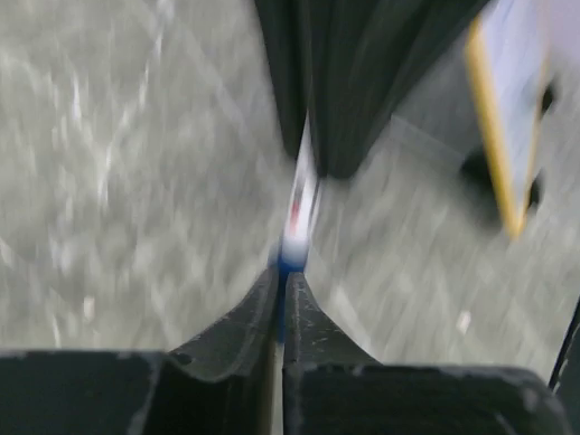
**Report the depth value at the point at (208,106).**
About 0.341m

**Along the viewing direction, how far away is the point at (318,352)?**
About 0.080m

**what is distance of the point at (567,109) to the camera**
About 0.489m

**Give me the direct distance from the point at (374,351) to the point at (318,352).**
About 0.209m

